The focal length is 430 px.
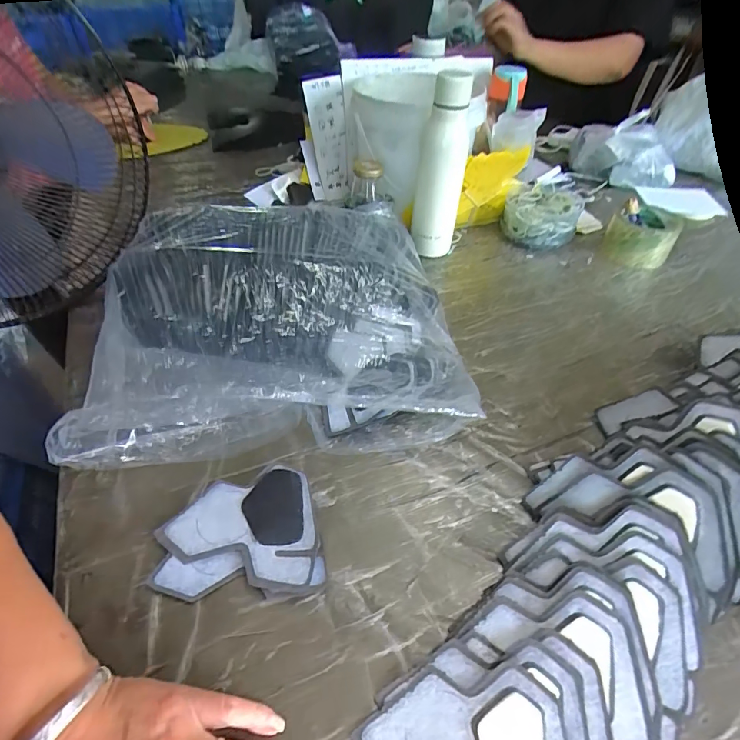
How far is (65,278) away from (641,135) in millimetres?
1034

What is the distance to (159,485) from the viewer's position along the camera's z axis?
0.39 metres

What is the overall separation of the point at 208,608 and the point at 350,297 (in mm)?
327

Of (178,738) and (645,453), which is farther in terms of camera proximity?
(645,453)

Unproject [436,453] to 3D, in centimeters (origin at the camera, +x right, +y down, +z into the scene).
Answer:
(6.5, 8.2, 42.6)

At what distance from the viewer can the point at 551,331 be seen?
567 millimetres

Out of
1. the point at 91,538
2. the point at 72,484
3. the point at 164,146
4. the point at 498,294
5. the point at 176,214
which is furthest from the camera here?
the point at 164,146

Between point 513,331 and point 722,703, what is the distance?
392 mm

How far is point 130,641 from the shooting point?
0.30 metres

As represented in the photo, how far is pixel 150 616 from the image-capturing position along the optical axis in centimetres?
31.3

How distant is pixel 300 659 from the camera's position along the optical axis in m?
0.30

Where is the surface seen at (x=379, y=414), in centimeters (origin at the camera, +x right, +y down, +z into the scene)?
(1.0, 4.4, 43.5)

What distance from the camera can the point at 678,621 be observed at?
28.9cm

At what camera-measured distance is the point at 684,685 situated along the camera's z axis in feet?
0.92

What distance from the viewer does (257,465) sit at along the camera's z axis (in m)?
0.41

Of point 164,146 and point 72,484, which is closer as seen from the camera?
point 72,484

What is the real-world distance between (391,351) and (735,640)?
13.96 inches

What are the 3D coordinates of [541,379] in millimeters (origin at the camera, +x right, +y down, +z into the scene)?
(201, 11, 507)

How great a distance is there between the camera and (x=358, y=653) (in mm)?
303

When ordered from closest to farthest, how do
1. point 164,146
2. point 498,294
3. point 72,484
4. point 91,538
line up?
point 91,538 → point 72,484 → point 498,294 → point 164,146

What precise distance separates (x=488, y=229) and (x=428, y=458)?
1.700 feet

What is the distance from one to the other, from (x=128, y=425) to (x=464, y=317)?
0.43 metres

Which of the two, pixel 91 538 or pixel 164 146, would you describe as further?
pixel 164 146
